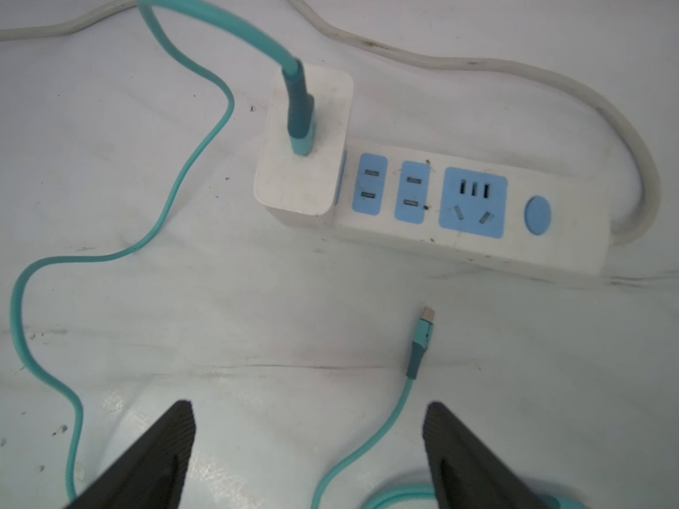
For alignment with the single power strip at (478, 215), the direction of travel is right.
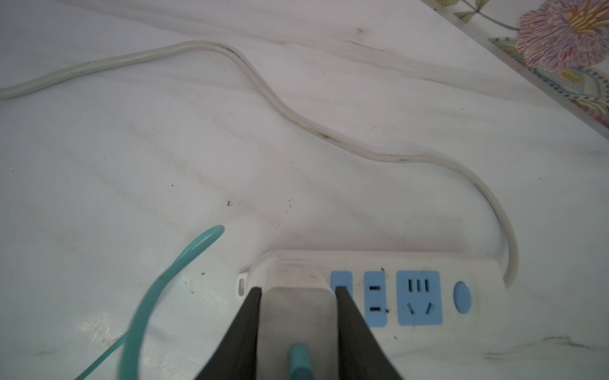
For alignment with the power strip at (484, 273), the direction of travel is right.
